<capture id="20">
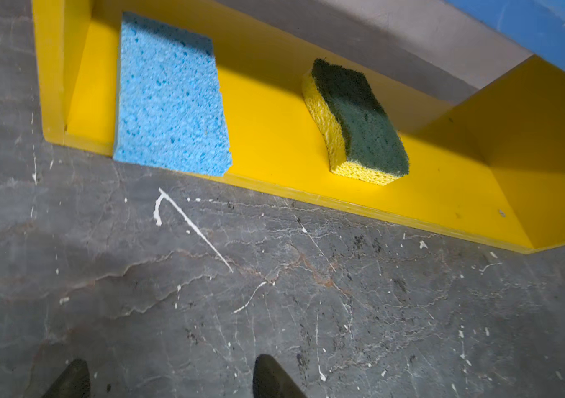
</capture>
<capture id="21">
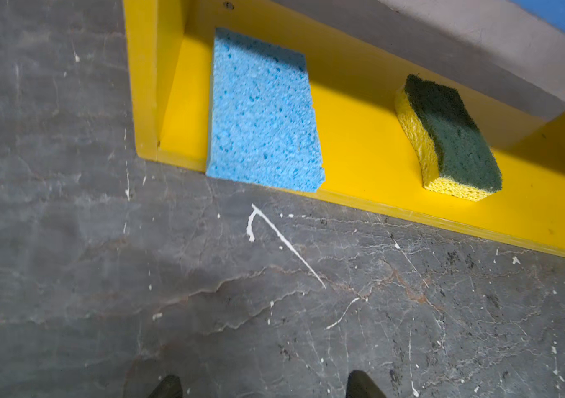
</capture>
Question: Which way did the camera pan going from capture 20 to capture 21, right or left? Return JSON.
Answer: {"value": "left"}

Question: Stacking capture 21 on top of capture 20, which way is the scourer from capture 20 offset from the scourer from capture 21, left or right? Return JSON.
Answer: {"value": "left"}

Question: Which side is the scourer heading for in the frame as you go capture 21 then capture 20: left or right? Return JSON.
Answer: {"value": "left"}

